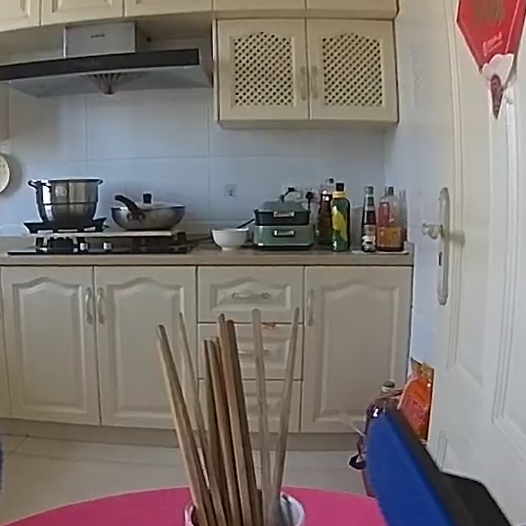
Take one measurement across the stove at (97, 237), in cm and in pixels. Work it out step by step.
Actual size ≈ 65.1 cm
Endpoints: (35, 238), (187, 236)
Apparent size = √((187 − 35)² + (238 − 236)²) = 152 px
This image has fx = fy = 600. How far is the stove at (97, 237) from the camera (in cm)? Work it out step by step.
Distance = focal length × actual size ÷ apparent size = 600 × 65.1 ÷ 152 = 257.0 cm
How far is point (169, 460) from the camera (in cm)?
227.7
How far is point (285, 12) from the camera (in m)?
2.279
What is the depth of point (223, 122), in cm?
246.7
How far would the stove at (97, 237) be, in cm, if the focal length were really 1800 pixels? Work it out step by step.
Distance = focal length × actual size ÷ apparent size = 1800 × 65.1 ÷ 152 = 770.9 cm
